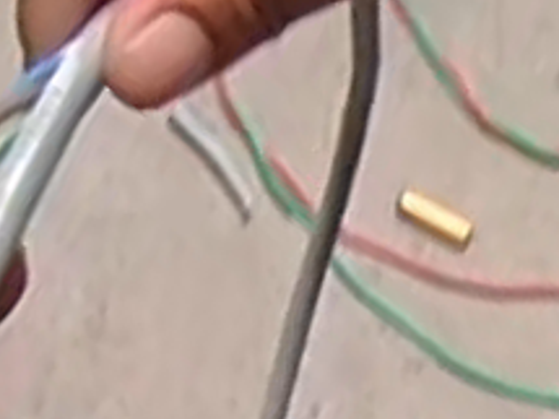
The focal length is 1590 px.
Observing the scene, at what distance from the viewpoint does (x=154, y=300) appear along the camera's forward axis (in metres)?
0.666

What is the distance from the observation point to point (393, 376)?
65.3 centimetres

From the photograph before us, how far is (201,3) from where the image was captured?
24.7cm

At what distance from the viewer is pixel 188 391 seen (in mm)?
649

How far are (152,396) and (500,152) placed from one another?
181 millimetres

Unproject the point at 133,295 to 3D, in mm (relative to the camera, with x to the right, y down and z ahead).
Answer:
(-61, 36, 668)

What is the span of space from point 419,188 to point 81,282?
14.8 centimetres

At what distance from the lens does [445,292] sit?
0.663 meters

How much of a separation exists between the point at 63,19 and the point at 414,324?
0.429 metres

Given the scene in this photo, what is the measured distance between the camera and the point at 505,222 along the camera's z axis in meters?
0.672

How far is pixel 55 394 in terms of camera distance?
25.84 inches

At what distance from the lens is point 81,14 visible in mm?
248

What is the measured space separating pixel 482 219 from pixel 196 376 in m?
0.137

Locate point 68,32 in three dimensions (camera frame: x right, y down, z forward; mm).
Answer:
(-33, -27, 248)

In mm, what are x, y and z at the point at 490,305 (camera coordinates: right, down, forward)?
(88, 40, 661)

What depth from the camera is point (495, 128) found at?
0.685 m
